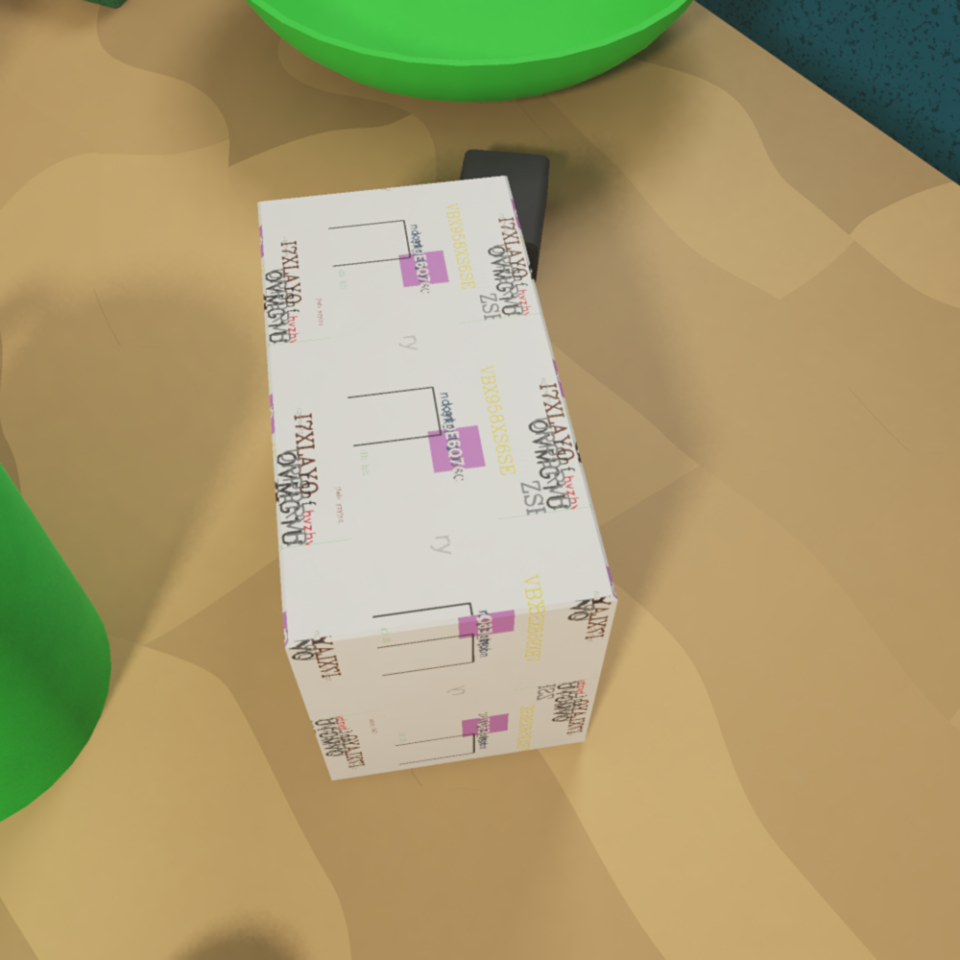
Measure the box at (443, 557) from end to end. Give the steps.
Physical size ~ 14.2 cm
Edges: (404, 186), (465, 760)
Apparent size = sqrt((465 - 404)**2 + (760 - 186)**2) = 577 px
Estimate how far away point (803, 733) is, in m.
0.264
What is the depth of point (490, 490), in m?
0.213
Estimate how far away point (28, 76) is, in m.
0.414
